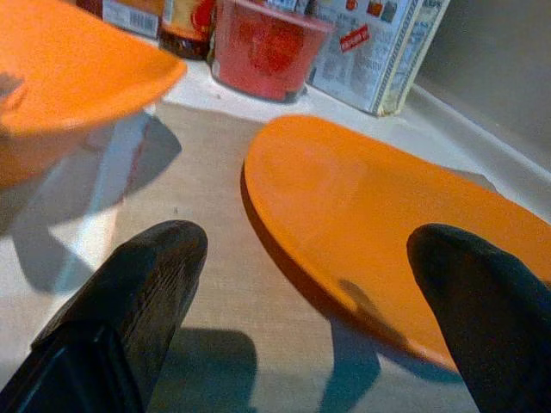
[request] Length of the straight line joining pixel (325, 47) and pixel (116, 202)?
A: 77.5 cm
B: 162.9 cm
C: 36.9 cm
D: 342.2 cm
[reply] C
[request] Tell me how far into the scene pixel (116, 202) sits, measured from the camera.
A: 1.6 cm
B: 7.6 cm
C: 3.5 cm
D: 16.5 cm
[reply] D
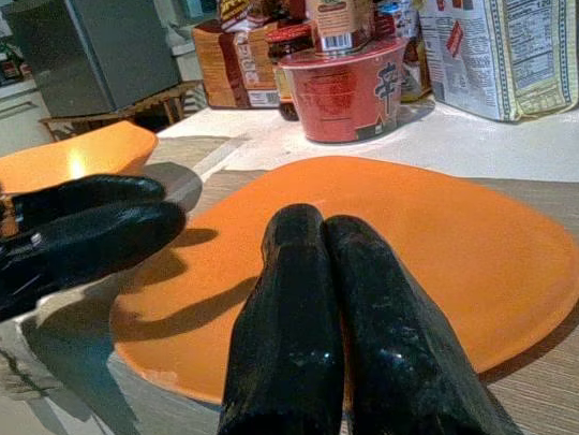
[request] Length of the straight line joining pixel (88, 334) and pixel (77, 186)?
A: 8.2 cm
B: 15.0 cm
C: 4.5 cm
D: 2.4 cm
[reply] A
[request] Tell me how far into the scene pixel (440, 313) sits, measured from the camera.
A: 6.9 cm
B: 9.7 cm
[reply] A
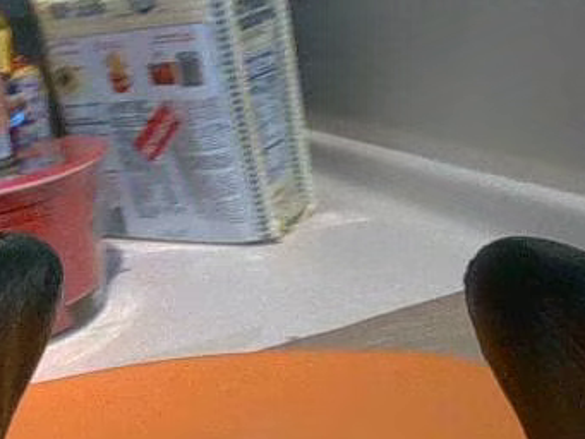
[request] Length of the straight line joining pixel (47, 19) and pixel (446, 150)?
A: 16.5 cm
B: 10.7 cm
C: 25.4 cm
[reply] C
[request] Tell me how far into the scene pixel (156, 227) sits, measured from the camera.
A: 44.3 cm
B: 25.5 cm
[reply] A
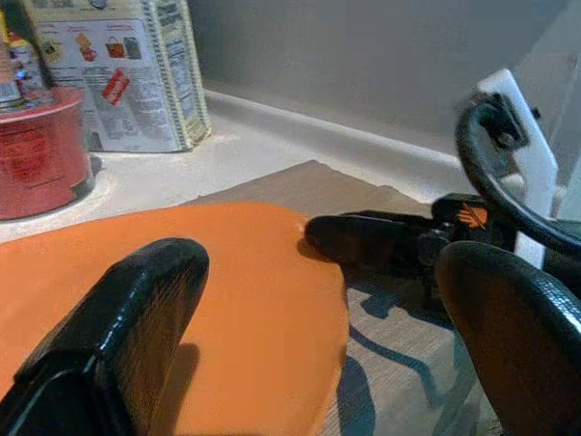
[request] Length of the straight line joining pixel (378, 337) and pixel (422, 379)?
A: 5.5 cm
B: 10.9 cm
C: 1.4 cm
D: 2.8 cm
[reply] D
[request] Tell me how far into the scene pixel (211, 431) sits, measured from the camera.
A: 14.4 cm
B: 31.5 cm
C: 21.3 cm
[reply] A
